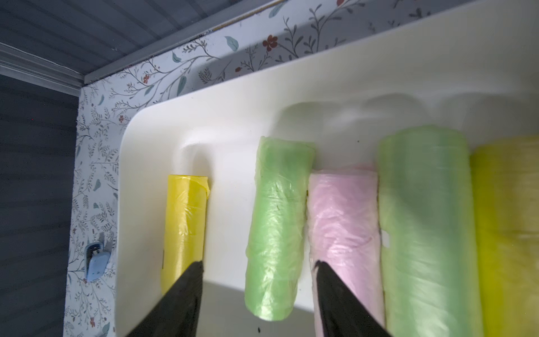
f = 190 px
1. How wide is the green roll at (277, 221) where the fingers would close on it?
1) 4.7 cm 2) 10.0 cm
1
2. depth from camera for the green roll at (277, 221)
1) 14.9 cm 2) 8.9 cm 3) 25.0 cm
1
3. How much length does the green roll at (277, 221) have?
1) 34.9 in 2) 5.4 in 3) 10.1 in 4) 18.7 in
2
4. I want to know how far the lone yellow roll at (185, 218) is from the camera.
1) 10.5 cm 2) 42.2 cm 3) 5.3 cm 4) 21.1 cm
4
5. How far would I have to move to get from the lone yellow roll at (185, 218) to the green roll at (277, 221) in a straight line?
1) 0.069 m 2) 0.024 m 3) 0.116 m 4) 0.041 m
3
